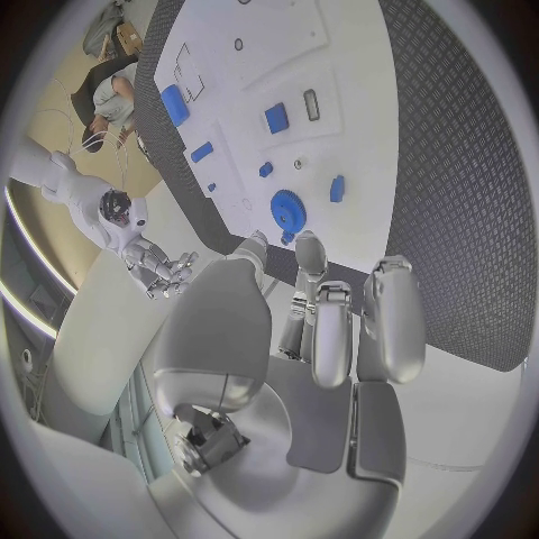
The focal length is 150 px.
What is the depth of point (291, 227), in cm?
21.8
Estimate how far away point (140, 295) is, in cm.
107.8
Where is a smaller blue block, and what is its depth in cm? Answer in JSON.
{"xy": [207, 148], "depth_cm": 19.8}
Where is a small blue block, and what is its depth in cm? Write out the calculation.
Position in the image: (277, 120)
Edges: (273, 107), (281, 131)
Span in the image = sqrt((281 - 273)^2 + (131 - 107)^2) = 25 px
Real span: about 2.1 cm
Depth = focal length * real span / span in the image = 150 * 2.1 / 25 = 12.6 cm
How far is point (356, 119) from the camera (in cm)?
9.3
